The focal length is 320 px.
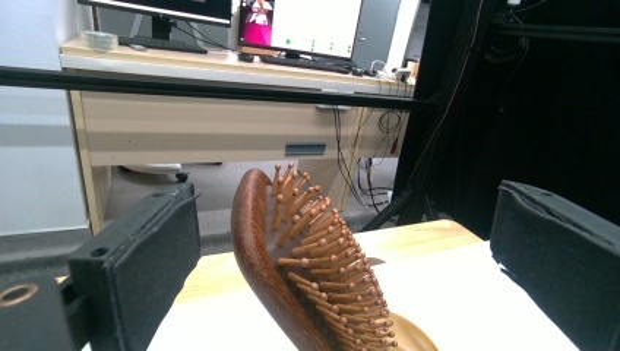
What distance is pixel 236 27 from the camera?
1.535 meters

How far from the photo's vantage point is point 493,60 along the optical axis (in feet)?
4.112

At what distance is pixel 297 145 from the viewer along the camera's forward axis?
1.513m

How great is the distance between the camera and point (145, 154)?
49.23 inches

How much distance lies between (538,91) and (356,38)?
2.956 ft

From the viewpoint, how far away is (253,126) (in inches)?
54.12

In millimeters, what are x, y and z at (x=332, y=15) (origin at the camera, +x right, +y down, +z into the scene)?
(110, -810, 1598)

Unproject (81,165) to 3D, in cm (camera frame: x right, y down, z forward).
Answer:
(-84.3, -3.5, 115.6)

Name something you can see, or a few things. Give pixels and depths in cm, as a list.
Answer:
- brush [304, 256]: 12.1 cm

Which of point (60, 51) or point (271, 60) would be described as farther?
point (271, 60)

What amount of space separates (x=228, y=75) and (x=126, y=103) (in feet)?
1.241

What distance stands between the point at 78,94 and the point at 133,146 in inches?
9.81

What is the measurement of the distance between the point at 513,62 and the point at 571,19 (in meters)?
0.209

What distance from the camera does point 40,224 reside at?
3.825 ft

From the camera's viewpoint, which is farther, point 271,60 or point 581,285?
point 271,60

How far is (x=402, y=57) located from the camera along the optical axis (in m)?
4.249

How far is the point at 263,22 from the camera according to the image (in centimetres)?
152.3

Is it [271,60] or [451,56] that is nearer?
[451,56]
